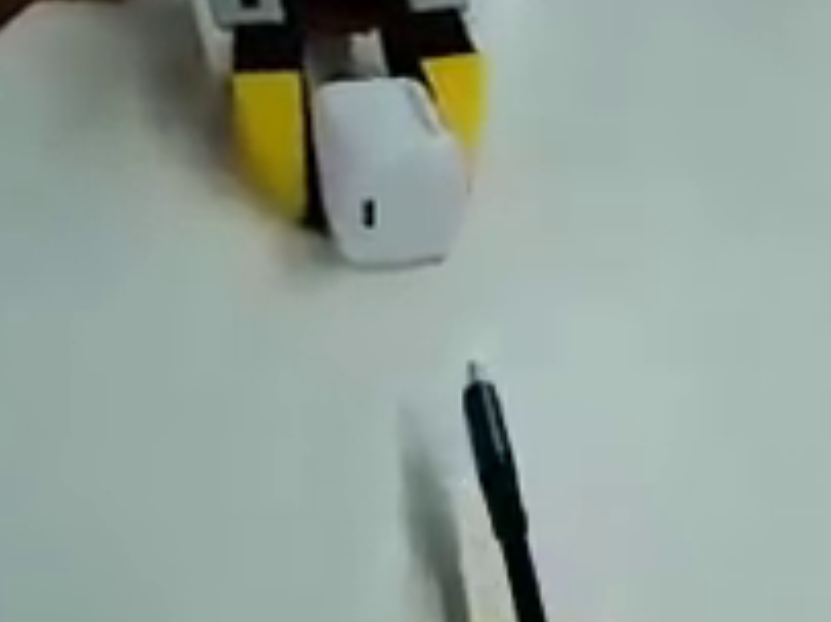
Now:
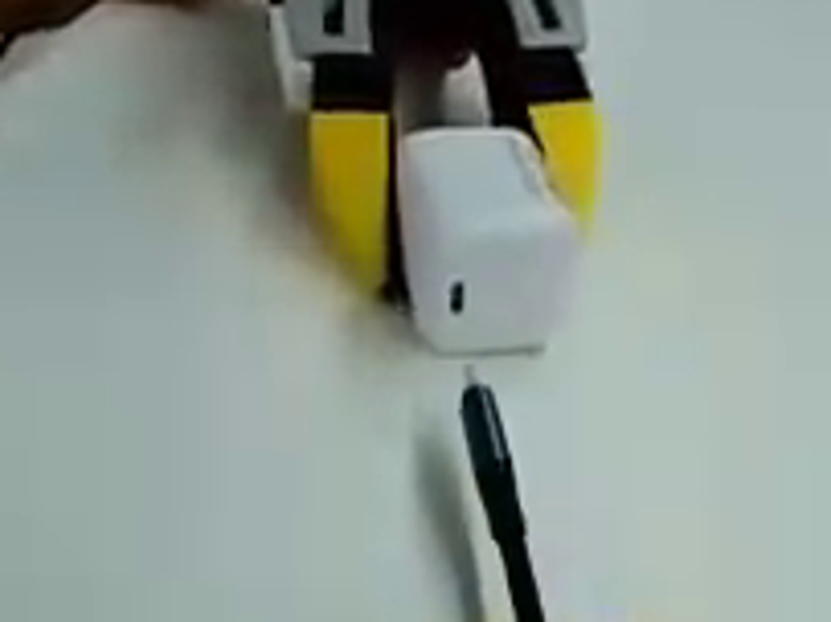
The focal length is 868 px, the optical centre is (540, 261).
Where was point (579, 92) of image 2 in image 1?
[464, 46]
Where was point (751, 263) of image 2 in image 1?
[626, 202]
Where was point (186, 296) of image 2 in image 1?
[106, 246]
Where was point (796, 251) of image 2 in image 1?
[673, 190]
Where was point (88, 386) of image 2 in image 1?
[20, 322]
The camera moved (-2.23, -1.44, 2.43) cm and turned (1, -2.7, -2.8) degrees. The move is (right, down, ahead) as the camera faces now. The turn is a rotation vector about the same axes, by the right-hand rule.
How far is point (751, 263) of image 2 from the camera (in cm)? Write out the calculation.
Match in image 1: (626, 202)
Lens distortion: small
With the camera's turn undone = (626, 202) rotated by (-1, 2.7, 2.8) degrees = (670, 222)
Disparity in x = 670 - 751 = -81 px
Pixels from centre = 670 - 540 = 130 px
Depth = (focal length * move right - pixels from centre * move ahead) / disparity = (868 * (-2.23) - 130 * 2.43) / (-81) = (-1935.64 - 315.9) / (-81) = -2251.54 / (-81) = 27.8 cm
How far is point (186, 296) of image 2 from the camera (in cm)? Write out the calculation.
Match in image 1: (106, 246)
Lens distortion: too large to triangulate
Depth ~ 19.5 cm
